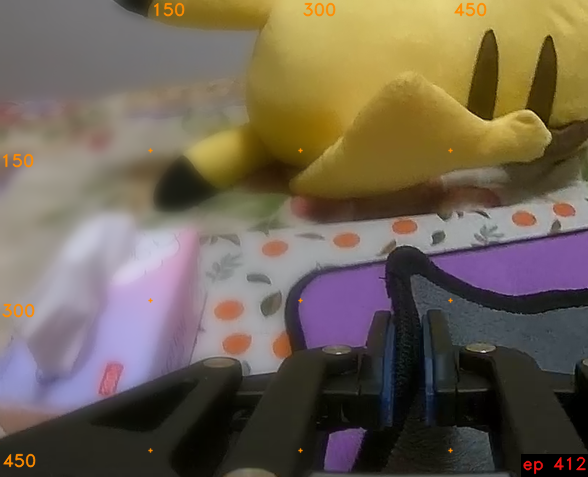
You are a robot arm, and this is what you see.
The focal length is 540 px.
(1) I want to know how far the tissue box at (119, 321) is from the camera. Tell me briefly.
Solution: Somewhere near 27.4 cm.
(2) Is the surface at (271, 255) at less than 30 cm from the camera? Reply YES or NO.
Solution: NO
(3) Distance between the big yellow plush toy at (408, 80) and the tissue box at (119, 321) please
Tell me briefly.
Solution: roughly 26.2 cm
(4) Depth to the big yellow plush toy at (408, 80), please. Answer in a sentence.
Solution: I'd say 38.1 cm.
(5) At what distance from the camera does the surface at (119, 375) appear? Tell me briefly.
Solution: About 24.4 cm from the camera.
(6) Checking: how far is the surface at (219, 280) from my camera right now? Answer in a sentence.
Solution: The surface at (219, 280) sits about 39.7 cm away.
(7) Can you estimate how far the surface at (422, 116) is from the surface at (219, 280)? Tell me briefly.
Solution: Around 19.7 cm.
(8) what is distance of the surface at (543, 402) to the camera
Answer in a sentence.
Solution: I'd say 7.6 cm.
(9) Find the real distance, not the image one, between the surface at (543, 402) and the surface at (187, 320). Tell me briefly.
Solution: Approximately 26.6 cm.
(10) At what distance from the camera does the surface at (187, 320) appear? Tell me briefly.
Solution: Looks like 32.1 cm.
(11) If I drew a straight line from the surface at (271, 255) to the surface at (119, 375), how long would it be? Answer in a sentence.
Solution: I'd say 19.1 cm.
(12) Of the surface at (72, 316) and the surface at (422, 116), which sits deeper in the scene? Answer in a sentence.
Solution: The surface at (422, 116) is further away.
